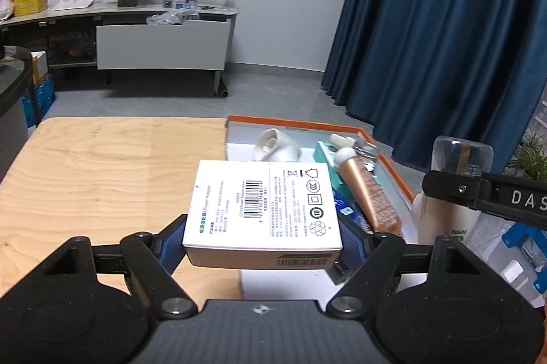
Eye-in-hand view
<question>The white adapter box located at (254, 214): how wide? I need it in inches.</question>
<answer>My estimate is 2.7in.</answer>
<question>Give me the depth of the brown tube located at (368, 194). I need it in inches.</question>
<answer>Estimated at 13.3in.</answer>
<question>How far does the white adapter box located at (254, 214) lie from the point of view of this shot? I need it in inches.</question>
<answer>Somewhere near 5.2in.</answer>
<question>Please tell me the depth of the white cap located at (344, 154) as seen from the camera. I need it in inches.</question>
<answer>It's roughly 14.4in from the lens.</answer>
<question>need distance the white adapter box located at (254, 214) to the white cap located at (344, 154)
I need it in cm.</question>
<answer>That's roughly 26.0cm.</answer>
